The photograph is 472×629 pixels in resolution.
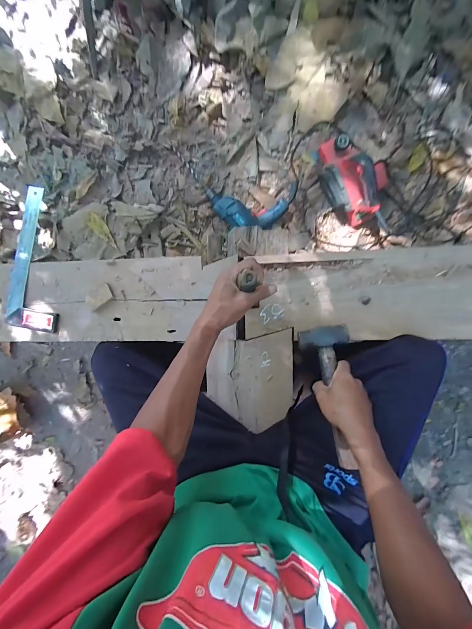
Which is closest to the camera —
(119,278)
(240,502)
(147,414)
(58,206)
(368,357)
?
(147,414)

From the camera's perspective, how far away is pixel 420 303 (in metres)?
0.490

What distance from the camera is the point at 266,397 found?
535mm

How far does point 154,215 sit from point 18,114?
0.568m

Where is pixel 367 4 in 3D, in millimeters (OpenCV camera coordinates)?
(365, -864, 757)

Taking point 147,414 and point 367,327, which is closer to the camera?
point 147,414

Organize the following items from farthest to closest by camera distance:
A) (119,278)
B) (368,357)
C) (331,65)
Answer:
(331,65), (119,278), (368,357)

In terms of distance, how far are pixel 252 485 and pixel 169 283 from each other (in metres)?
0.388

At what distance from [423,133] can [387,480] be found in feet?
3.096

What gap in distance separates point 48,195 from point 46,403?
0.747 meters

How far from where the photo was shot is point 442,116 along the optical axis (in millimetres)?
799

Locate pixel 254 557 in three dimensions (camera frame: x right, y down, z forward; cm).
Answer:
(1.7, 22.7, 25.4)

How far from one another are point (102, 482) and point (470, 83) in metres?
1.266

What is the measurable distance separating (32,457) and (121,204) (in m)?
1.005

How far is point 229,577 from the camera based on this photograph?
0.217 m

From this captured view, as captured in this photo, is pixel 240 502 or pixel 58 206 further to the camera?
pixel 58 206

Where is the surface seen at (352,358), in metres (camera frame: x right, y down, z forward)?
(0.219, 0.082, 0.512)

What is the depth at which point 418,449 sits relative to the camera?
2.887 feet

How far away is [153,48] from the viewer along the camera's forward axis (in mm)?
842

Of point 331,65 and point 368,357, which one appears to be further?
point 331,65

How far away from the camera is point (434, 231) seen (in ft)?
2.670

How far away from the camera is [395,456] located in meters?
0.412

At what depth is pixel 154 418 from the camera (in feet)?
1.188
